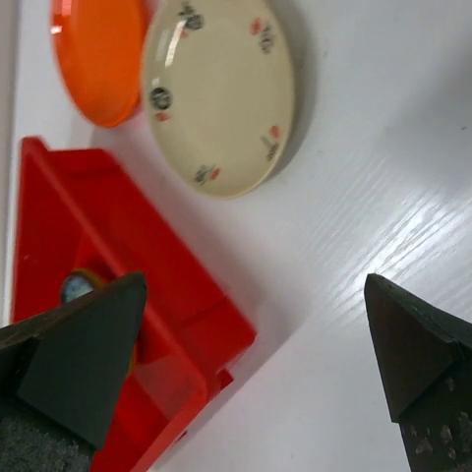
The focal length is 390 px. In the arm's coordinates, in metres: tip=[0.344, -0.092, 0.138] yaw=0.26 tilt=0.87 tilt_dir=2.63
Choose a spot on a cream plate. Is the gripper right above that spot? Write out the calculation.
Cream plate: pixel (218, 81)
Spot straight below the gripper: (387, 219)
Error right in the image: about -0.135 m
Error up in the image: about 0.084 m
Image right, in the arm's axes = (cos(yaw), sin(yaw)) = (cos(0.26), sin(0.26)) = (0.966, 0.257)
Image up, in the arm's axes = (-sin(yaw), cos(yaw)) = (-0.257, 0.966)
Move = error right * image right + error up * image up = -0.135 * (0.966, 0.257) + 0.084 * (-0.257, 0.966) = (-0.152, 0.046) m
Target = tip + move = (0.344, -0.092) + (-0.152, 0.046) = (0.192, -0.046) m
Length of the move = sqrt((-0.152)^2 + 0.046^2) = 0.159 m
Lined up (within 0.02 m)? 0.159 >= 0.02, so no
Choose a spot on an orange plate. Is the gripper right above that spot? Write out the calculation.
Orange plate: pixel (98, 34)
Spot straight below the gripper: (387, 219)
Error right in the image: about -0.289 m
Error up in the image: about 0.132 m
Image right, in the arm's axes = (cos(yaw), sin(yaw)) = (cos(0.26), sin(0.26)) = (0.966, 0.257)
Image up, in the arm's axes = (-sin(yaw), cos(yaw)) = (-0.257, 0.966)
Move = error right * image right + error up * image up = -0.289 * (0.966, 0.257) + 0.132 * (-0.257, 0.966) = (-0.313, 0.053) m
Target = tip + move = (0.344, -0.092) + (-0.313, 0.053) = (0.031, -0.039) m
Length of the move = sqrt((-0.313)^2 + 0.053^2) = 0.317 m
Lined up (within 0.02 m)? 0.317 >= 0.02, so no
